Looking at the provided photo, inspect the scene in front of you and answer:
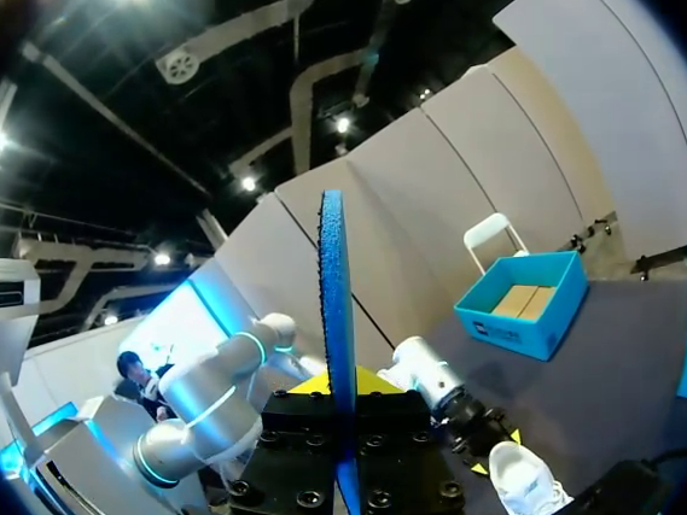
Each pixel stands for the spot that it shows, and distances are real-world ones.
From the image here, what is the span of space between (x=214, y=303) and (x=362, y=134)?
504.0cm

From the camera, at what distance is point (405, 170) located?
1.979 meters

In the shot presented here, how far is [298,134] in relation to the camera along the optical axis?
512.9 cm

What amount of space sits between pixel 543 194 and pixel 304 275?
2161mm

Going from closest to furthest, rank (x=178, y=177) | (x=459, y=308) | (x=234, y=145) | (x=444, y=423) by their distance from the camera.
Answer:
(x=444, y=423)
(x=459, y=308)
(x=178, y=177)
(x=234, y=145)

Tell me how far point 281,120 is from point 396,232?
163.45 inches

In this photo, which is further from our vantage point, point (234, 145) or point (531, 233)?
point (234, 145)

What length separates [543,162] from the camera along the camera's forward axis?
1.613 meters

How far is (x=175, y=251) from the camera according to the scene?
17.005 ft

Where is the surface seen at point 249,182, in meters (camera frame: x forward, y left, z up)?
(5.349, 2.138, 1.726)

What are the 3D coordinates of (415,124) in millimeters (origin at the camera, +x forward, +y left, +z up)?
(1889, -605, 1137)

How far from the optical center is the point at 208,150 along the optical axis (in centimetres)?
413.3

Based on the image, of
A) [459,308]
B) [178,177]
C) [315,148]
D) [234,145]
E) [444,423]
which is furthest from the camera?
[315,148]

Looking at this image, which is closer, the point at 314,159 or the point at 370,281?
the point at 370,281

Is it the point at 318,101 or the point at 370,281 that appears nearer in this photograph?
the point at 370,281

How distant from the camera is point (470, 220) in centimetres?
196.0

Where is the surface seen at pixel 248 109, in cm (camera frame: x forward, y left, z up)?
(394.6, 178.2, 281.0)

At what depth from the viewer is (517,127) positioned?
1613mm

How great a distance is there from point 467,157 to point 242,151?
4.559m

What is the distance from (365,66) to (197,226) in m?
5.157

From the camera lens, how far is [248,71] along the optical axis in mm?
3185

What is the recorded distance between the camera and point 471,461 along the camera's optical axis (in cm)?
33.4

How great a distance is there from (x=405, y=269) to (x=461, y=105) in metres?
1.521
